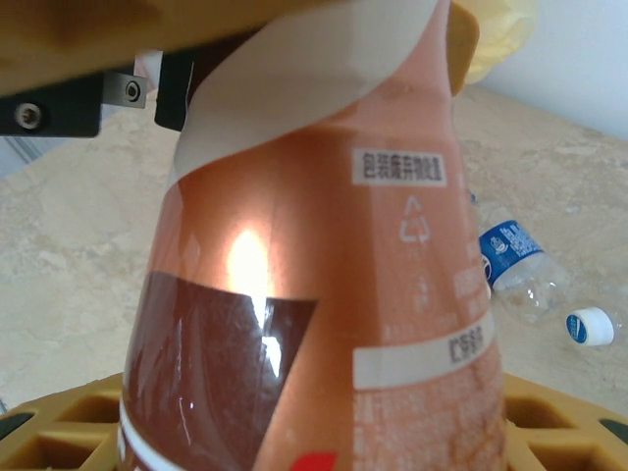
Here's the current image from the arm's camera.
[request] Next: the spot at pixel <504, 169> or the spot at pixel <533, 20>, which is closer to the camera? Reply in plain English.
[reply] The spot at pixel <533, 20> is closer.
[request] In this image, which is closer: the spot at pixel <514, 145> or the spot at pixel <552, 320>? Reply in plain English.
[reply] The spot at pixel <552, 320> is nearer.
[request] Can you tell how far the spot at pixel <116, 237> is from the camera? Reply in plain English.
[reply] About 18.5 inches from the camera.
